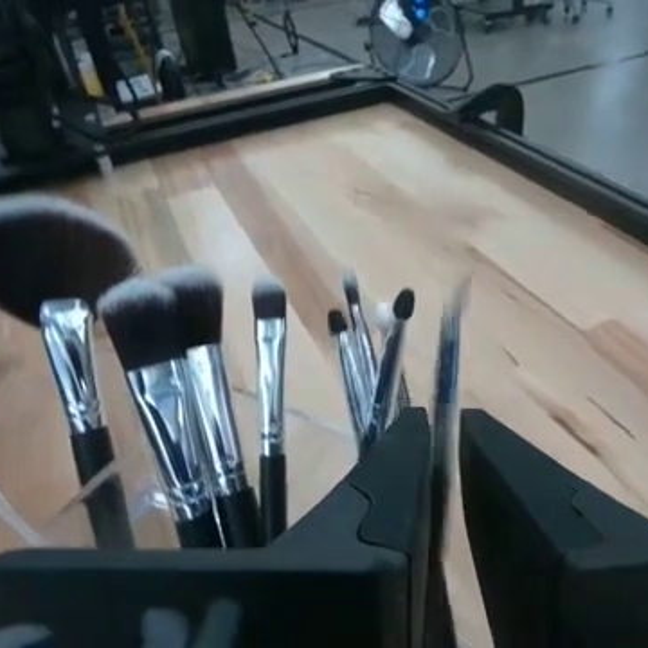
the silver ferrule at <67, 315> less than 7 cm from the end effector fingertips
No

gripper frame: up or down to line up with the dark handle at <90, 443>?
Down

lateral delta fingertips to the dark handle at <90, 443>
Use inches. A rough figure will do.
Left 4 in

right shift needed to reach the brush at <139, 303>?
No

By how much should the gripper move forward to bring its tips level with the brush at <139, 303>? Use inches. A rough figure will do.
3 in

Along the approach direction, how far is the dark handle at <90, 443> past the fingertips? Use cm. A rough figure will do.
8 cm

